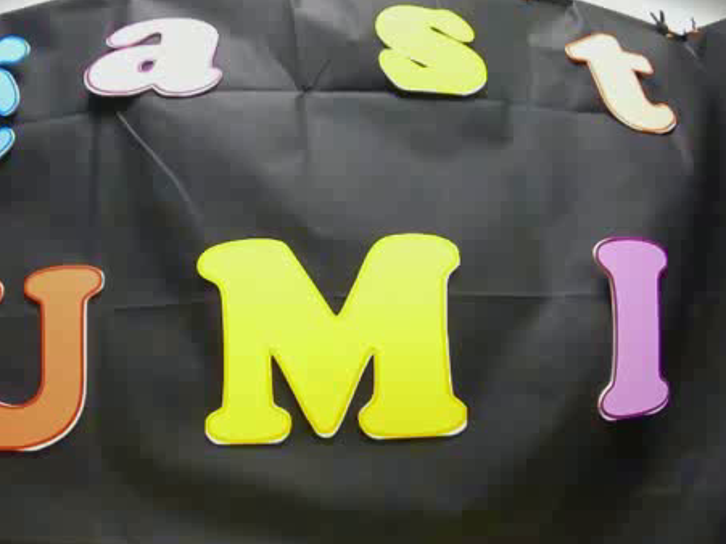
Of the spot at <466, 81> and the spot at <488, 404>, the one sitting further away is the spot at <466, 81>.
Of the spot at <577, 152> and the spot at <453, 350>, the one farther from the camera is the spot at <577, 152>.
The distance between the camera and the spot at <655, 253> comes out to 735 mm.
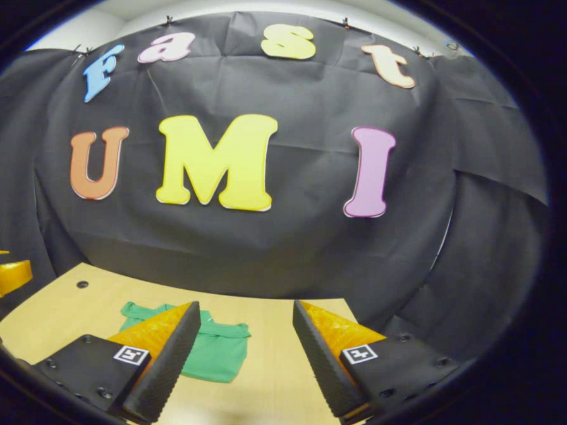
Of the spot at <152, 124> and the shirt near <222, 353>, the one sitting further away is the spot at <152, 124>.
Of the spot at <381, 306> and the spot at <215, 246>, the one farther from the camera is the spot at <381, 306>.
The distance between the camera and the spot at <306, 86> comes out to 533 mm.
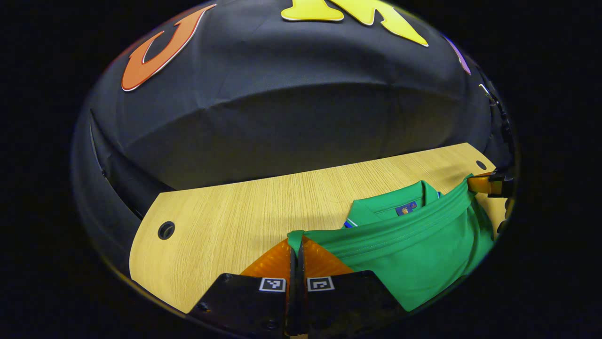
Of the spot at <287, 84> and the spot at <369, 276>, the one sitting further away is the spot at <287, 84>.
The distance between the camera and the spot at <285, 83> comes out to 187 mm.
